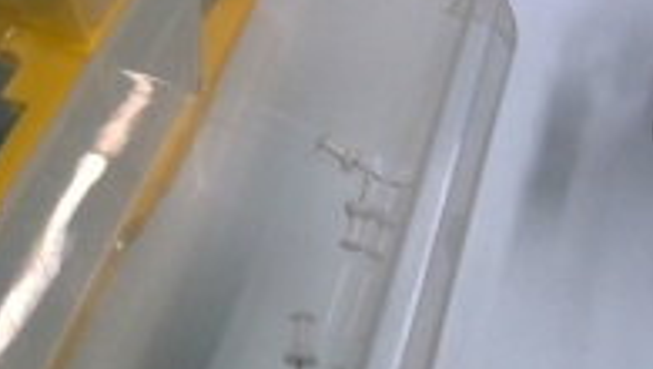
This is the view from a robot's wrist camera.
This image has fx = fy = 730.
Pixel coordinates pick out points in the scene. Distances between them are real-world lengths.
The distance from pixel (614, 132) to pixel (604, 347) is 11.0 cm.
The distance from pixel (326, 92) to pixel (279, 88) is 1.7 cm.
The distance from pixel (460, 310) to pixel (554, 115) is 11.7 cm.
